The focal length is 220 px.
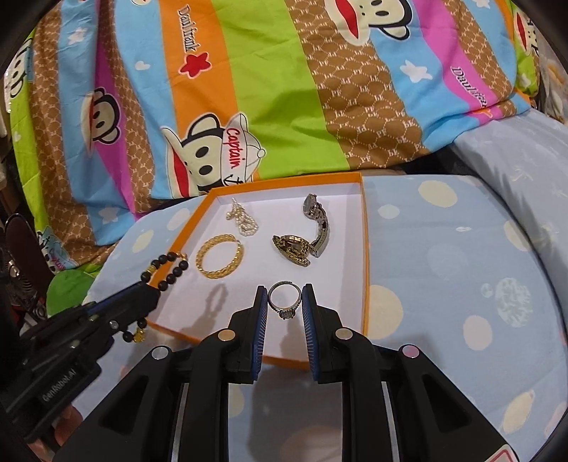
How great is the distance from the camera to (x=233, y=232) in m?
0.26

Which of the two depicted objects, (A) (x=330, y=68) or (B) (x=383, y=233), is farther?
(A) (x=330, y=68)

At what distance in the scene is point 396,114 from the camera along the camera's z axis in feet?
0.90

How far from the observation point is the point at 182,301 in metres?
0.21

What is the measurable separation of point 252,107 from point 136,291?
0.36m

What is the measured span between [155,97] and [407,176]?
0.49m

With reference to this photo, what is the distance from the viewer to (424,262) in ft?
0.54

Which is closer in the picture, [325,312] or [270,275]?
[325,312]

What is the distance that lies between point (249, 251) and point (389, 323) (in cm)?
15.7

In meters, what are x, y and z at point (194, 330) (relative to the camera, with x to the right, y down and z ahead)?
(-0.084, 0.084, 0.180)

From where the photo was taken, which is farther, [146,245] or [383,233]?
[146,245]

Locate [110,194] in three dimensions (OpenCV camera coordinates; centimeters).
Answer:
(-47.7, -12.3, 45.1)

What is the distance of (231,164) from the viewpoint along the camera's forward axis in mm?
378

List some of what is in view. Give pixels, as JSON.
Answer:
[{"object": "silver ring", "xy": [284, 300]}]

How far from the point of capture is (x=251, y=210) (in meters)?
0.28

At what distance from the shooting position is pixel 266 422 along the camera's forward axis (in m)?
0.11

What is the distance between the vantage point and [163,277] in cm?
21.3

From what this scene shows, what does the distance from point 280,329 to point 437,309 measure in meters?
0.13
